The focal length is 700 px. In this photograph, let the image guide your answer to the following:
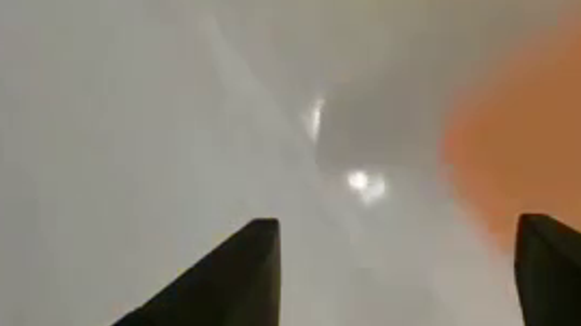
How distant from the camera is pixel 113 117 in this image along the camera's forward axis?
0.342m

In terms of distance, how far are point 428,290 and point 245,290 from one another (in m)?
0.251

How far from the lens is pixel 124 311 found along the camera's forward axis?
351 mm

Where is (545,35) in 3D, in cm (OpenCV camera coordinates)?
(11.1, -5.5, 29.5)

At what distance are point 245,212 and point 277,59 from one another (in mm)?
73

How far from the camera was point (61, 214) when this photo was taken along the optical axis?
353 mm

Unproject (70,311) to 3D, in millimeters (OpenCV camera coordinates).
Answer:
(-108, 73, 358)

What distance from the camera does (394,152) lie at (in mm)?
316

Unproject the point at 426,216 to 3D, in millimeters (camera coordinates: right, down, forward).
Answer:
(62, 25, 316)

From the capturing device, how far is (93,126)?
344 millimetres

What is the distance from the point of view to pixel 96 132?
0.345m

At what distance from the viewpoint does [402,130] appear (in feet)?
1.029

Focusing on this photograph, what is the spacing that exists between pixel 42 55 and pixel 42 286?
0.114m

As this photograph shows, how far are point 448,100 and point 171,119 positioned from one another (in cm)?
12.9

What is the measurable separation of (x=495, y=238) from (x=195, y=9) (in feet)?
0.568

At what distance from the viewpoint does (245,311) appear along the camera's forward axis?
0.266 feet

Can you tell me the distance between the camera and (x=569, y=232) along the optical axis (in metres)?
0.099

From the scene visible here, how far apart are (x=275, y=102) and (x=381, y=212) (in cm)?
7.0
